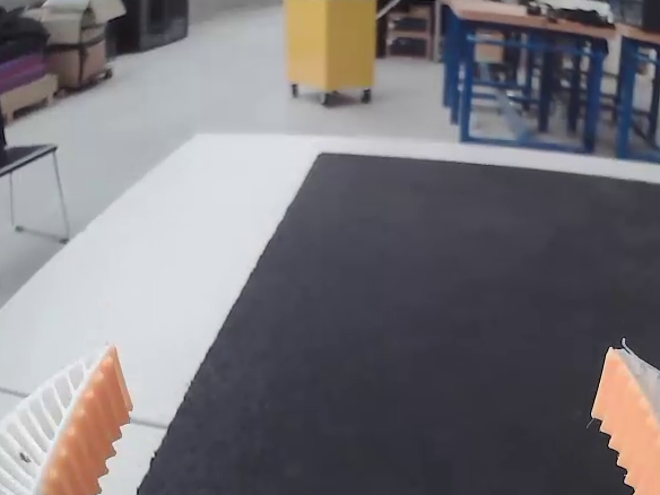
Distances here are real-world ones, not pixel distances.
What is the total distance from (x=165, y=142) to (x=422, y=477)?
3255 millimetres

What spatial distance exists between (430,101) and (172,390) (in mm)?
4011

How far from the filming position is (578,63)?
3463 mm

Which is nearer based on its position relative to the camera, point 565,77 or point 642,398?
point 642,398

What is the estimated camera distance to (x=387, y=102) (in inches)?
162.21

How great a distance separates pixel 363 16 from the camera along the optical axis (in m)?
3.92

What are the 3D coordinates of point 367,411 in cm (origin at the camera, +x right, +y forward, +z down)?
(2.6, 42.6, 11.5)

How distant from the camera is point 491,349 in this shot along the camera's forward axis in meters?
0.49

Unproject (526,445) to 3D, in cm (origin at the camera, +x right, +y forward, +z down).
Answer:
(13.2, 38.7, 13.4)

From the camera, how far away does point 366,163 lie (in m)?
0.96

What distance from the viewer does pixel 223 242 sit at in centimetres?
69.1

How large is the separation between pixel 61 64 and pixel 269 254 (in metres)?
4.81

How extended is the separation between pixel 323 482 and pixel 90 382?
281 mm

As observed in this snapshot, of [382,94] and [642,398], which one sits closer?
[642,398]

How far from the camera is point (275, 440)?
0.40 metres

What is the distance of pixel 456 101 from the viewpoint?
386.3cm

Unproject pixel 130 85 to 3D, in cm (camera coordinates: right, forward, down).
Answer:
(-173.8, 494.9, -140.0)

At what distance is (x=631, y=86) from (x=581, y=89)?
117.4cm

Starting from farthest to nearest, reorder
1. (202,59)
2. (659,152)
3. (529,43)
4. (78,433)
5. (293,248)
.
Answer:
(202,59) > (659,152) > (529,43) > (293,248) > (78,433)

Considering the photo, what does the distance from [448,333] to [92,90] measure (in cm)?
508.4

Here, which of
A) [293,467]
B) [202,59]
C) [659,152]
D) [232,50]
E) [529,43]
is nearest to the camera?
[293,467]

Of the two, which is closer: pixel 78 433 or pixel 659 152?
pixel 78 433

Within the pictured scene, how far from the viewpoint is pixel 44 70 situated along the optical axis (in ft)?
14.24
